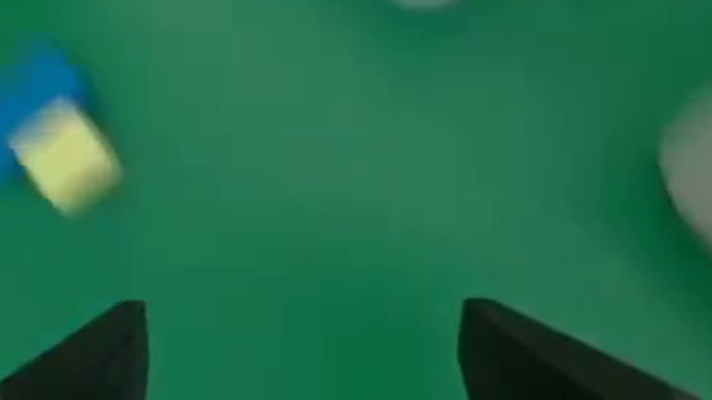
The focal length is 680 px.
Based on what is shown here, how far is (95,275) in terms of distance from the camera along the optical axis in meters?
0.28

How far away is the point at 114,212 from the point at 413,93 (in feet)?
0.45

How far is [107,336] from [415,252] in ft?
0.66

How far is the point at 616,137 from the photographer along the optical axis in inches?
11.03

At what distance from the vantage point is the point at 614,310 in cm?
27.2

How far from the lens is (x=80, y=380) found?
0.233 ft

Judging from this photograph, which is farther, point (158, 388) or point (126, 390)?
point (158, 388)

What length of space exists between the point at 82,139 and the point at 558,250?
19.6cm

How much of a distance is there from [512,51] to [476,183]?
2.16 inches

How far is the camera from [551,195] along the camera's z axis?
10.95 inches

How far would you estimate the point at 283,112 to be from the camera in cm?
28.6

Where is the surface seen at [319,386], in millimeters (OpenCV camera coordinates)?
(-16, 75, 272)

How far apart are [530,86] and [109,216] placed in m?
0.18

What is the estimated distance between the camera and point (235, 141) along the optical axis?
0.935 feet

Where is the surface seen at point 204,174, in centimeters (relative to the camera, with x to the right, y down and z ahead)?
(-6.6, -1.1, 28.4)

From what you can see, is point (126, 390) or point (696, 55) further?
point (696, 55)

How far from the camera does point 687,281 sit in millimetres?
273

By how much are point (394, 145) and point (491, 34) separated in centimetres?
5.9

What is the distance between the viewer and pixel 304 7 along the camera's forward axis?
29.1 cm

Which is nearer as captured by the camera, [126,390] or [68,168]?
[126,390]

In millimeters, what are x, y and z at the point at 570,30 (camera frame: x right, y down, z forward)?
(82, -67, 285)
